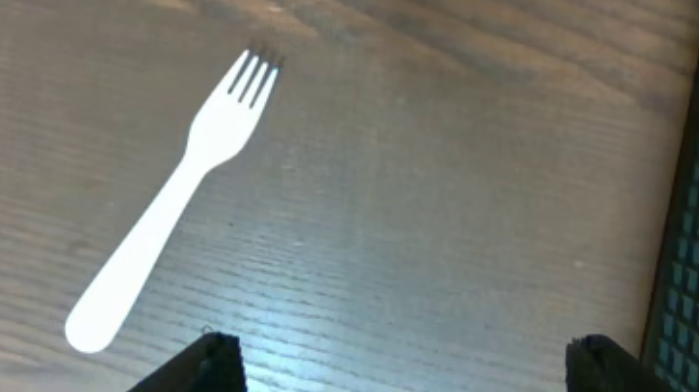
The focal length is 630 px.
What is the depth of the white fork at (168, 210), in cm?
29.9
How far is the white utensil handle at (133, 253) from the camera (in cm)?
30.0
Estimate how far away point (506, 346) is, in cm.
31.1
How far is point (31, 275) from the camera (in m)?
0.296
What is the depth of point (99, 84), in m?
0.298
